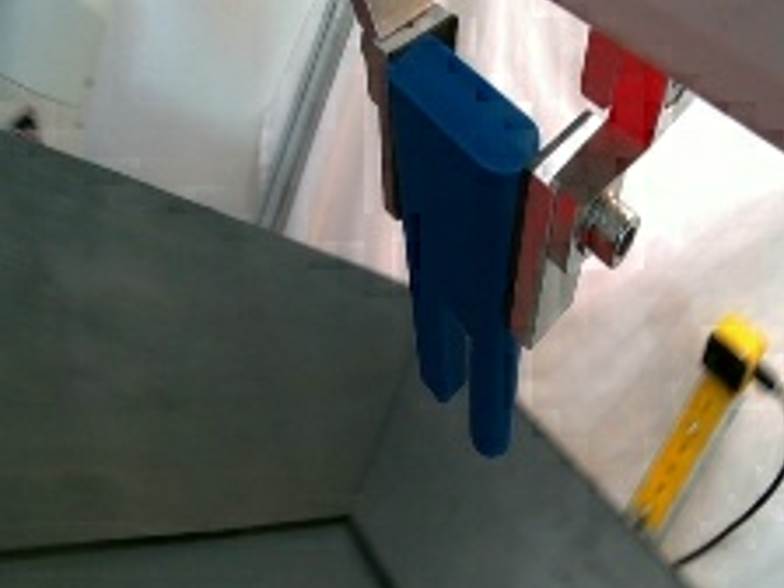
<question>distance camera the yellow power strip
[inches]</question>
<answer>19.8</answer>
